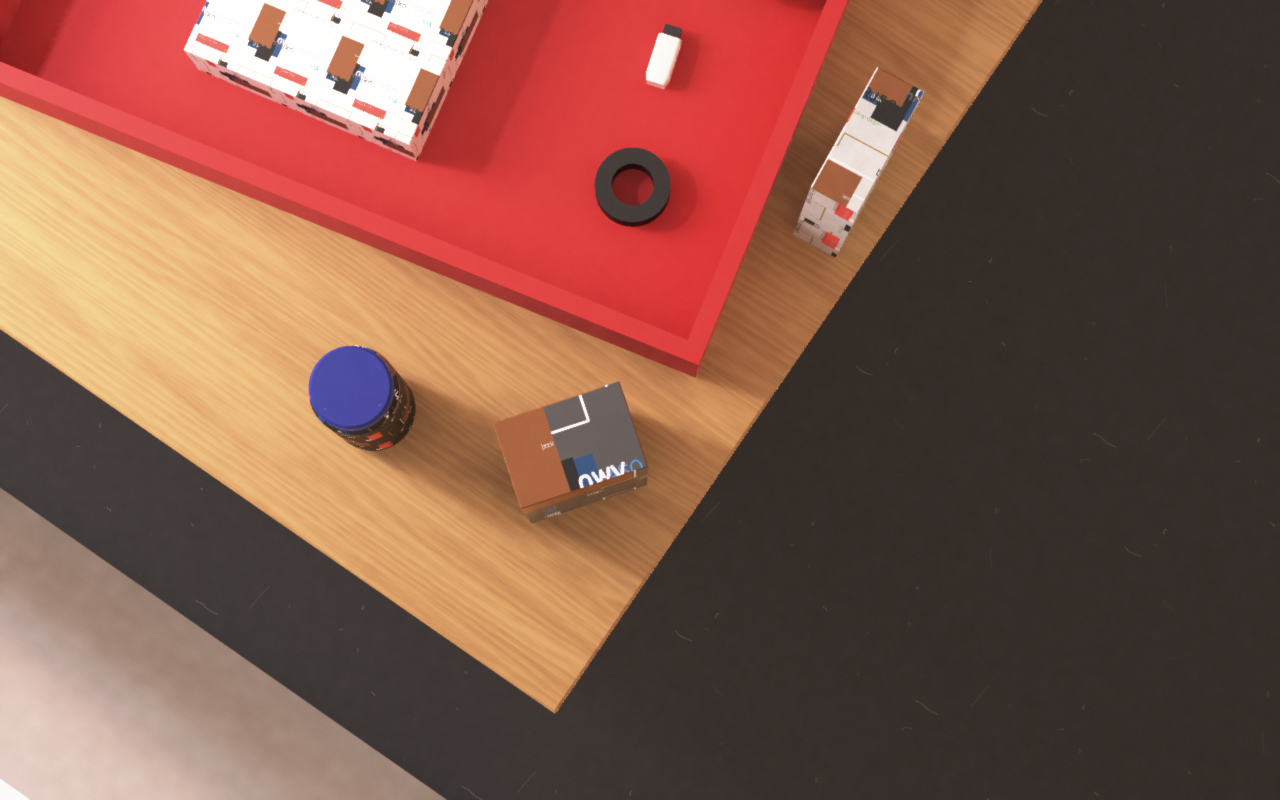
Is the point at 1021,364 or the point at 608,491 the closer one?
the point at 608,491

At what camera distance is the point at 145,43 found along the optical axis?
169.8 centimetres

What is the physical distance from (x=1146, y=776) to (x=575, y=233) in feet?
3.665

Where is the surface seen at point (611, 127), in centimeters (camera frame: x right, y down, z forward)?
(-2.2, -20.7, 169.1)

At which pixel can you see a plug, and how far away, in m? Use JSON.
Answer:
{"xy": [664, 56], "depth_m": 1.682}

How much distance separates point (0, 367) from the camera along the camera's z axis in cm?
249.7

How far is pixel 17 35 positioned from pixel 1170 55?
4.516 ft

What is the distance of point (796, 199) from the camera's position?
66.47 inches

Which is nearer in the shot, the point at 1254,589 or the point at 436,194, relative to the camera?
the point at 436,194

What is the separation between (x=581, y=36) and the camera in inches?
66.90

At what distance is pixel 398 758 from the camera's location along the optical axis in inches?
96.41

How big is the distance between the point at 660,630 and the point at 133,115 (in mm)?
994

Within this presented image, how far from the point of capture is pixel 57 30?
1.699 m

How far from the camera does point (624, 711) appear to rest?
8.056 feet

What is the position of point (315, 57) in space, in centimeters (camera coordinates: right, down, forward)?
(-23.9, -25.2, 163.8)

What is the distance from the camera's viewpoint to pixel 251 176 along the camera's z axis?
161.3 centimetres

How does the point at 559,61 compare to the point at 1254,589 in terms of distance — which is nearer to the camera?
the point at 559,61

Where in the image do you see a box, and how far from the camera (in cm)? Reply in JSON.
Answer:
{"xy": [572, 452], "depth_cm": 150.3}

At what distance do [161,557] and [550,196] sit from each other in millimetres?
972
